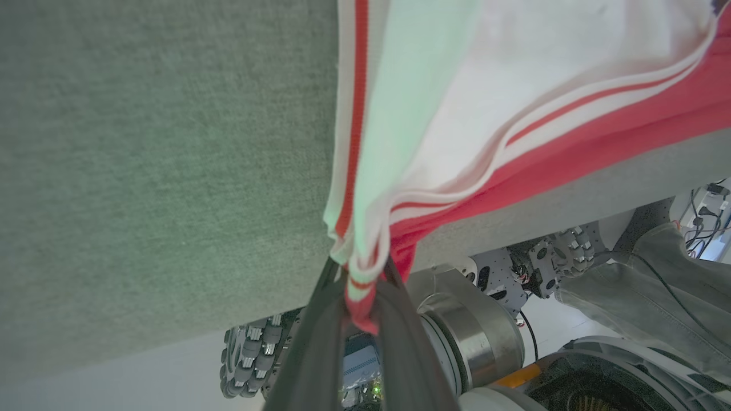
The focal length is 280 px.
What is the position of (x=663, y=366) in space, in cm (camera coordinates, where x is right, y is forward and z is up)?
(27.3, 23.3, -15.5)

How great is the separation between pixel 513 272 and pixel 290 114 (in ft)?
1.93

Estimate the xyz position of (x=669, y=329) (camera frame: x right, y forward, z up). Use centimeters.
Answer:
(69.5, 58.8, -30.3)

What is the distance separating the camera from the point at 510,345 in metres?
0.34

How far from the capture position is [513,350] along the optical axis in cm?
34.2

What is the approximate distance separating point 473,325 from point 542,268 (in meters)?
0.28

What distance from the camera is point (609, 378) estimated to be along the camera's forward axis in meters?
0.26

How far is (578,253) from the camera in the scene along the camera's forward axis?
20.40 inches

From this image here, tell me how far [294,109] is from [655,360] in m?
0.38

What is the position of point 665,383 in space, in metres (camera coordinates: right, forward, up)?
(0.267, 0.225, -0.166)

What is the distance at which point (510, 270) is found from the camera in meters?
0.54

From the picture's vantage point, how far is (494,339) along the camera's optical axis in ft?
1.12

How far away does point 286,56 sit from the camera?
8.3 cm

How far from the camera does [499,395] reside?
0.24m

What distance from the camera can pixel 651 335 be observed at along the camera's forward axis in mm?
614

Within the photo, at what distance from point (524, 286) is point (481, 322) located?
0.30m
